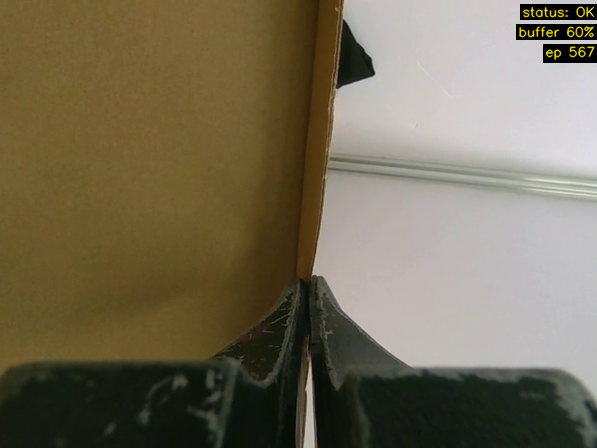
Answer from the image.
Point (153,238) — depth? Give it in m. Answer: That's 0.151 meters.
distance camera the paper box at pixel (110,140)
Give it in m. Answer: 0.142 meters, roughly.
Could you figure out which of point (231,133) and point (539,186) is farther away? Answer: Point (539,186) is the farther one.
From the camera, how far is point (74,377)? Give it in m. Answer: Maybe 0.033 meters.
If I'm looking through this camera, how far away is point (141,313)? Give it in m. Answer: It's 0.156 meters away.
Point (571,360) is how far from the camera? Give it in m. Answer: I'd say 0.608 meters.
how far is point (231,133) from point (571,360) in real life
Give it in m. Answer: Estimated: 0.693 meters.
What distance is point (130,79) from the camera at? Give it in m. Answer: Estimated at 0.138 meters.
